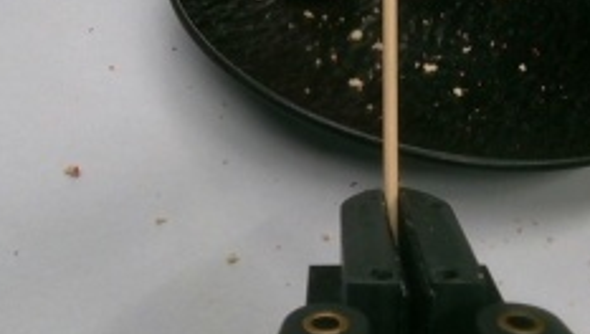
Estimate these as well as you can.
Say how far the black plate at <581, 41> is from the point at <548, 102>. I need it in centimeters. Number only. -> 4.7
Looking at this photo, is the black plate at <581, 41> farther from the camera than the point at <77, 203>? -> Yes
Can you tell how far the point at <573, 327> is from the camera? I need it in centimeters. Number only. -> 14.1
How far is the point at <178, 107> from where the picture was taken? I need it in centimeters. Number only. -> 18.8
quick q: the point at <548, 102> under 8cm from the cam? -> No
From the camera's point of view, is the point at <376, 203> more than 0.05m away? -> Yes
